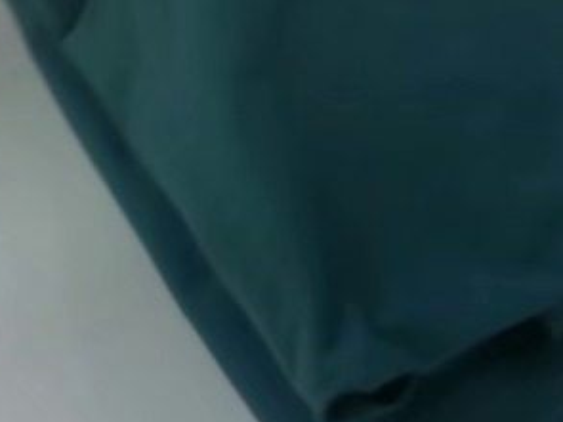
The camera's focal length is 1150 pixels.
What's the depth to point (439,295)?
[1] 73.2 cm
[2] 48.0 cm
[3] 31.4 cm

3

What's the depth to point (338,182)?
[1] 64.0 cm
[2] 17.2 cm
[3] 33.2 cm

3

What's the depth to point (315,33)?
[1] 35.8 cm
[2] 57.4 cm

1

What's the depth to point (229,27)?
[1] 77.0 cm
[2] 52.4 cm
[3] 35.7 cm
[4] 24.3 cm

3

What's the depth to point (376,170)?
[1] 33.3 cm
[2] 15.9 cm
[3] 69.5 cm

1

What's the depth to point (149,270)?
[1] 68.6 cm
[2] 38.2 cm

2

